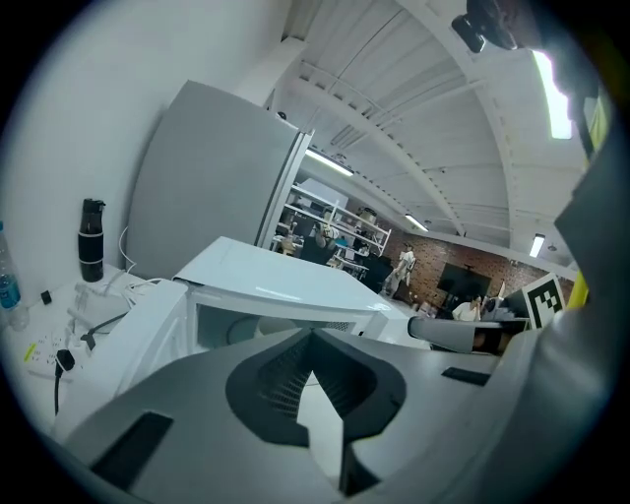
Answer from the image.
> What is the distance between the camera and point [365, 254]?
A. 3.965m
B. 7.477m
A.
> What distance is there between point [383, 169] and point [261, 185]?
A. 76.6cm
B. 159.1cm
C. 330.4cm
C.
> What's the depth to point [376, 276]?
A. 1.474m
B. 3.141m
B.
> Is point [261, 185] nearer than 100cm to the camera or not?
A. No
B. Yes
B.
